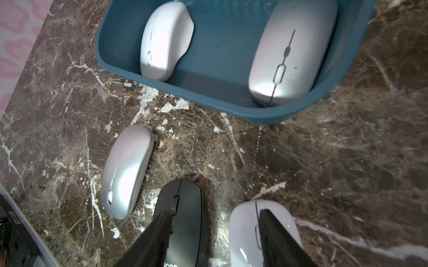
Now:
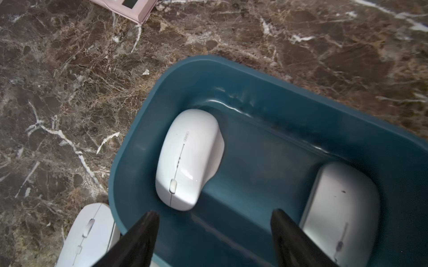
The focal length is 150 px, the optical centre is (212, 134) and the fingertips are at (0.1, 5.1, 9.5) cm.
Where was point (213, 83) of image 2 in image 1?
out of view
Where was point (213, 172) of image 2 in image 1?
[184, 49]
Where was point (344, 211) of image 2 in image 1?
[293, 22]
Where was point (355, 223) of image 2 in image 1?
[305, 28]
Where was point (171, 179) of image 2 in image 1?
[148, 52]
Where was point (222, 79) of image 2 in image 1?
out of view
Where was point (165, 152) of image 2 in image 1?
[143, 35]
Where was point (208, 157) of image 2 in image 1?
[174, 26]
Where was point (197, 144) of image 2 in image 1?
[165, 17]
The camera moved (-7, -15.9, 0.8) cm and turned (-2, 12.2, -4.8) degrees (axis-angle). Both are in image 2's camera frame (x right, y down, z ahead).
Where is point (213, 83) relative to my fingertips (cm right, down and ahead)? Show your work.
Match in image 1: out of view, so can't triangulate
Depth ≈ 16.8 cm
Right of the camera ≈ 0.2 cm
Down from the camera ≈ -5.3 cm
Offset = (right, down, depth) − fingertips = (0.2, -5.3, 16.8) − (0.1, 5.1, 9.5) = (0.1, -10.4, 7.3) cm
Between the fingers? no
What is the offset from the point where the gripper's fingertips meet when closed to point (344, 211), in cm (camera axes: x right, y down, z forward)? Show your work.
Match in image 1: (293, 22)
Lens distortion: small
Without the rotation = (293, 22) rotated by (2, -12.2, 4.8) degrees = (265, 30)
Parallax in y = 30 − 211 = -181 px
Pixels from centre = 30 − 134 = -104 px
Depth = (focal length × move down − pixels from centre × move ahead) / parallax = (150 × (-15.9) − (-104) × 0.8) / (-181) = (-2385 − (-83.2)) / (-181) = -2301.8 / (-181) = 12.7 cm
Right of the camera ≈ 11.3 cm
Down from the camera ≈ 6.2 cm
Offset = (right, down, depth) − fingertips = (11.3, 6.2, 12.7) − (0.1, 5.1, 9.5) = (11.2, 1.1, 3.2) cm
Between the fingers? no
